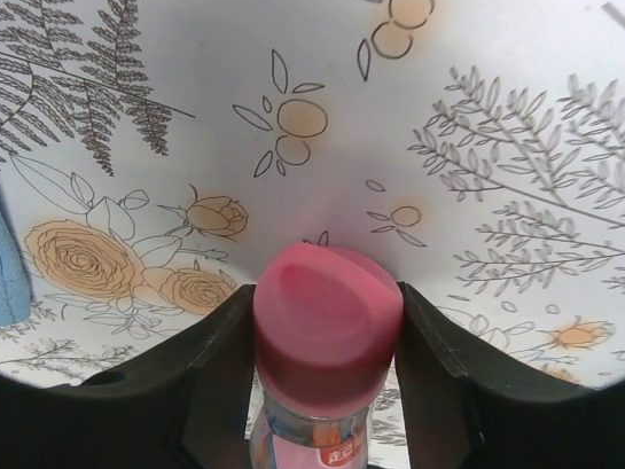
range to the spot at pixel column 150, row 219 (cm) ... 14.5
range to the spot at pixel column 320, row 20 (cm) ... 9.9
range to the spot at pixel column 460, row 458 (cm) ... 7.0
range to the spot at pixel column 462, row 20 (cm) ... 9.6
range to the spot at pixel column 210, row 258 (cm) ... 15.4
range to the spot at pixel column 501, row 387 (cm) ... 6.5
